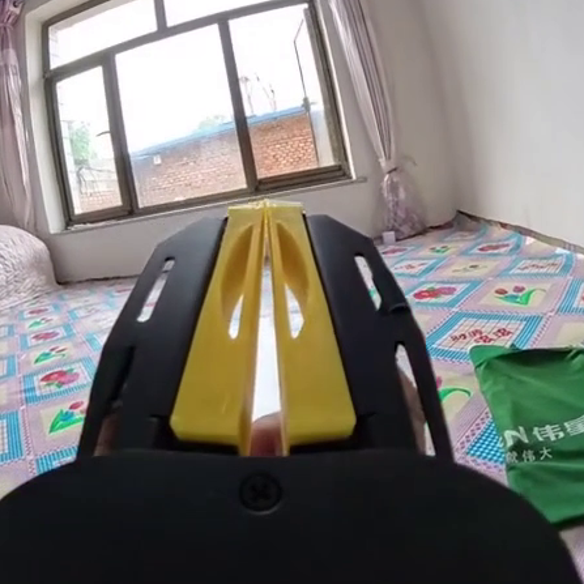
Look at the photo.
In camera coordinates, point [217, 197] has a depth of 2.63 metres.
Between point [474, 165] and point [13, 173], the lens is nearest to point [474, 165].
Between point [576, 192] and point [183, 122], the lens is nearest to point [576, 192].
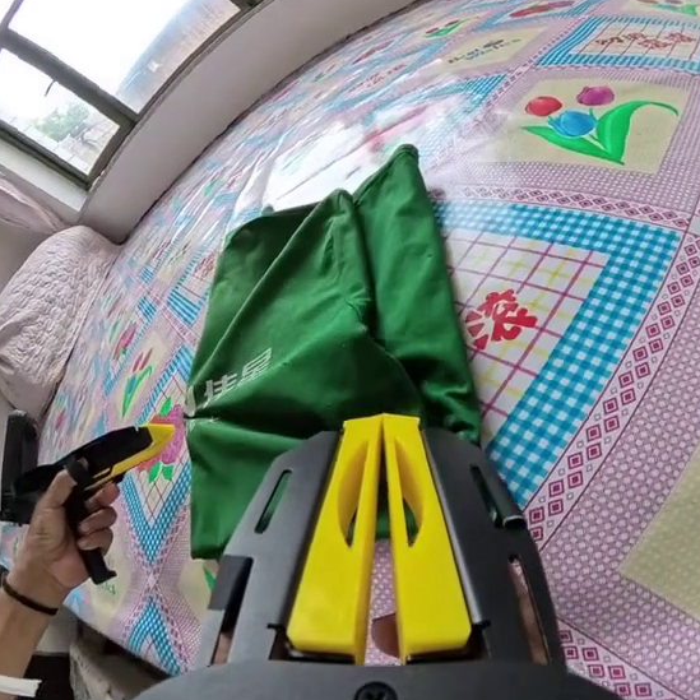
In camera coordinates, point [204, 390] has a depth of 0.42 metres.
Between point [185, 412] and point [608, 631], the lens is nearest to point [608, 631].
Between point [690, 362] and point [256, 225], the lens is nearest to point [690, 362].
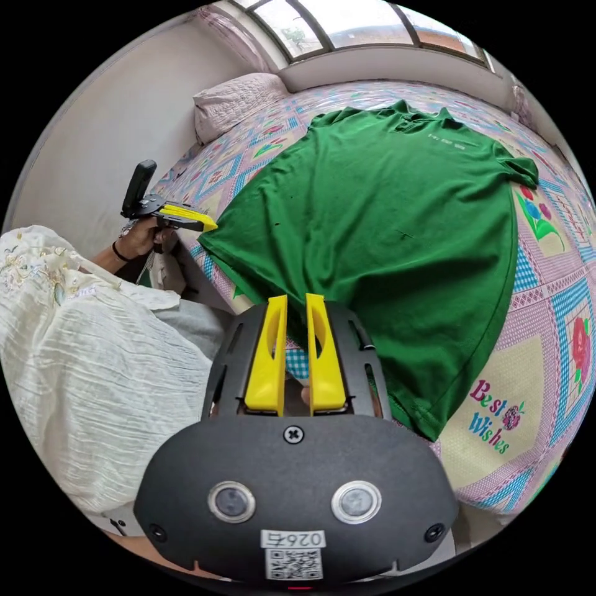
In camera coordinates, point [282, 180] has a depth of 0.39 metres.
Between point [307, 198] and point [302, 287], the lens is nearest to point [302, 287].
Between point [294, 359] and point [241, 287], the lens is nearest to point [294, 359].
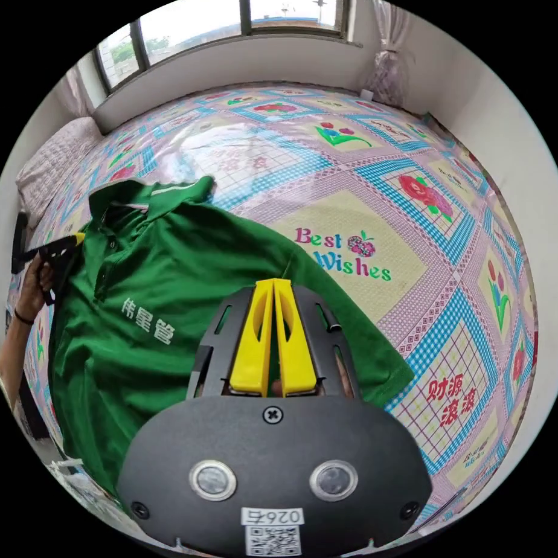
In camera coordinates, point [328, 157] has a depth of 0.30 metres.
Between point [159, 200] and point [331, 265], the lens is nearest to point [331, 265].
